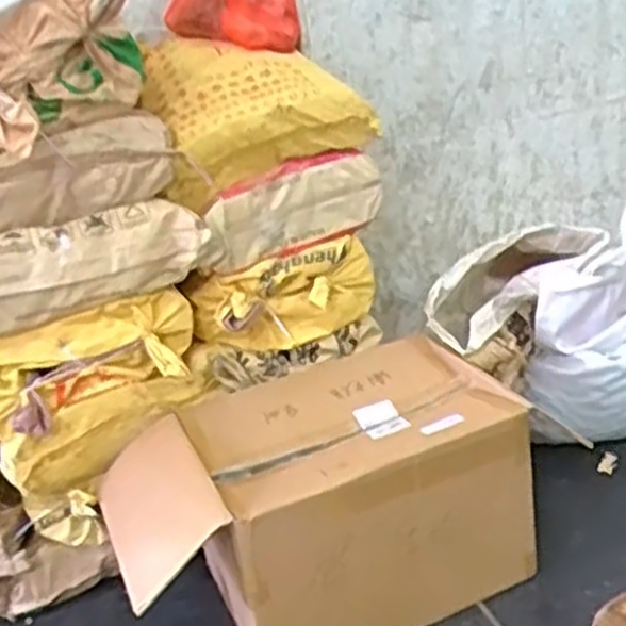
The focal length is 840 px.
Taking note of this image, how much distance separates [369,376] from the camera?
1.730 meters

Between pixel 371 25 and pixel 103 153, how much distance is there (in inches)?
26.62

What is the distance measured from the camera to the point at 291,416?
1.638m

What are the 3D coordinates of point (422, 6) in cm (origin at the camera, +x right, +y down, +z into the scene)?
(23.4, -65.7, 178.0)

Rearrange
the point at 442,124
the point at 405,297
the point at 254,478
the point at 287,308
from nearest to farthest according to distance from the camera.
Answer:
the point at 254,478 < the point at 287,308 < the point at 442,124 < the point at 405,297

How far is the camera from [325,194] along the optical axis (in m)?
1.626

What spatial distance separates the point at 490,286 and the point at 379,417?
528mm

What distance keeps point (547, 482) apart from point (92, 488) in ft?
3.130

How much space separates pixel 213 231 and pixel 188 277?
106 millimetres

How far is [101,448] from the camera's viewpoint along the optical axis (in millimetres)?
1674

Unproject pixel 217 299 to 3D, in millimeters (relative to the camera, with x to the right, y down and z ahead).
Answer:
(-185, -26, 1651)

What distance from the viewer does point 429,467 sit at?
56.21 inches

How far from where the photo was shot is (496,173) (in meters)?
2.088

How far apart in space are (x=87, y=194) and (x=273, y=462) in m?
0.571

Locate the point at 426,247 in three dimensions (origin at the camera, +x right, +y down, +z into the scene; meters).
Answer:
(0.287, -0.166, 2.121)

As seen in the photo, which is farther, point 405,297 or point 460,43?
point 405,297

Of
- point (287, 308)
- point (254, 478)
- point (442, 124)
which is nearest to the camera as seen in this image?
point (254, 478)

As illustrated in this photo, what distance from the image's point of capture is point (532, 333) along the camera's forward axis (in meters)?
1.879

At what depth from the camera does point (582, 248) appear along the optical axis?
6.105 ft

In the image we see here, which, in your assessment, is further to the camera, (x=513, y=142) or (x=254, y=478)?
(x=513, y=142)

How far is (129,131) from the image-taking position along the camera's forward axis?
1430 millimetres

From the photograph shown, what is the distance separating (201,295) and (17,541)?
25.06 inches

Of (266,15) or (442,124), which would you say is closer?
(266,15)
